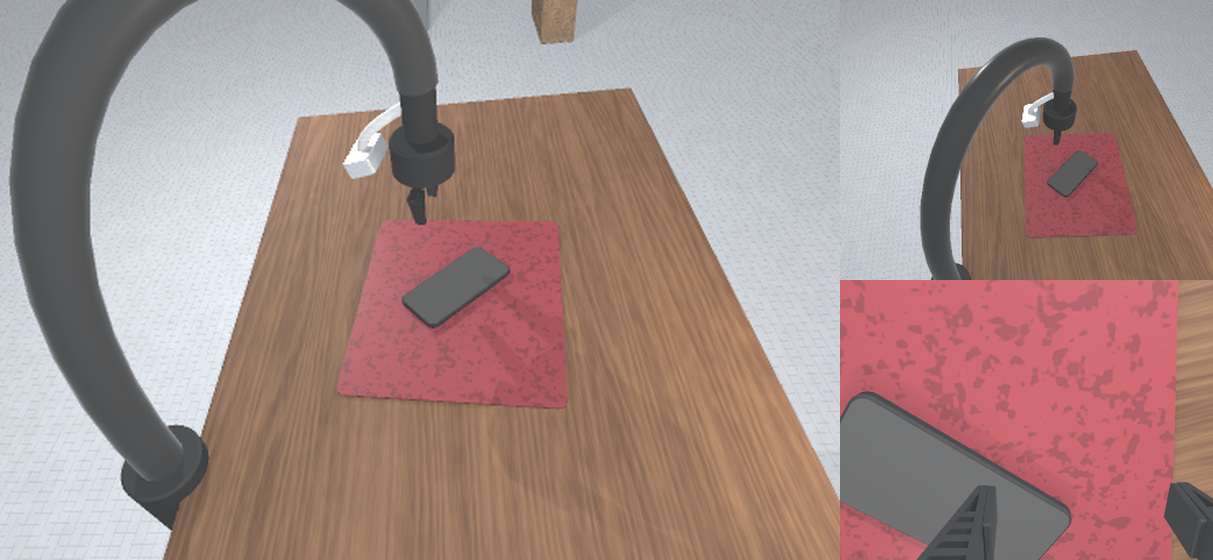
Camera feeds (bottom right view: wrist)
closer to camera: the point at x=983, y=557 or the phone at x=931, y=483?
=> the point at x=983, y=557
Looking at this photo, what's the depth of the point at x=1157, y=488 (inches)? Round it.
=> 8 inches
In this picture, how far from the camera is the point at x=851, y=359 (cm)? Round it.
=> 16 centimeters
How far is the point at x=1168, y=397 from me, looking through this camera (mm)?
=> 171 millimeters
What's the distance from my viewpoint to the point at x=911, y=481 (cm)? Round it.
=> 18 centimeters
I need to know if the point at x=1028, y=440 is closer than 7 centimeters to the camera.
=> no
